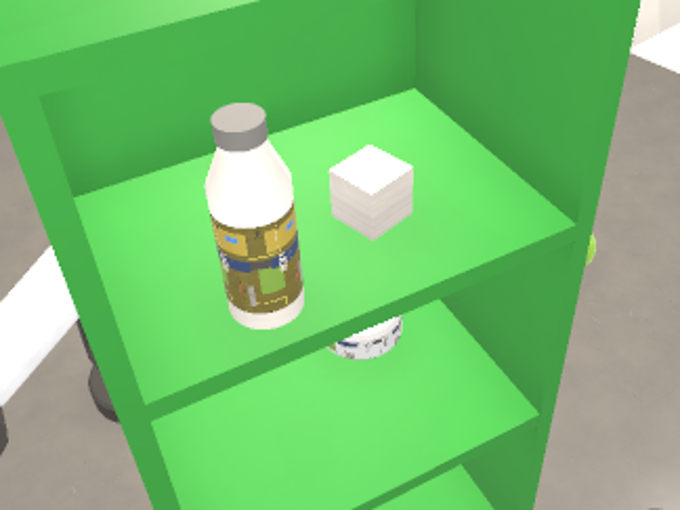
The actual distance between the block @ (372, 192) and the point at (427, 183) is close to 8.7 cm.
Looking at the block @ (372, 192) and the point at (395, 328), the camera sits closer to the block @ (372, 192).
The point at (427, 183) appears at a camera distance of 61.3 cm.
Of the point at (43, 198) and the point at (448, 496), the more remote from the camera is the point at (448, 496).
